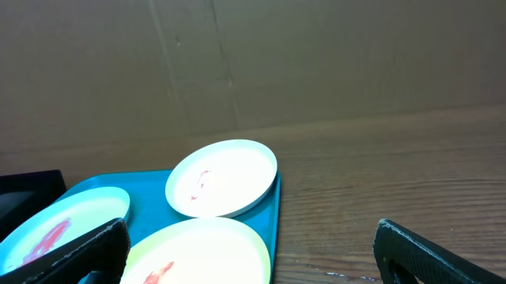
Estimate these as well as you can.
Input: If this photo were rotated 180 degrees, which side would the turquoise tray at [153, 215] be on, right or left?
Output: Right.
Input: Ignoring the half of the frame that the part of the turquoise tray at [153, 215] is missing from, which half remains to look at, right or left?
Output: Left.
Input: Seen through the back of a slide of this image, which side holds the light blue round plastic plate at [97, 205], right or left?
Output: Right.
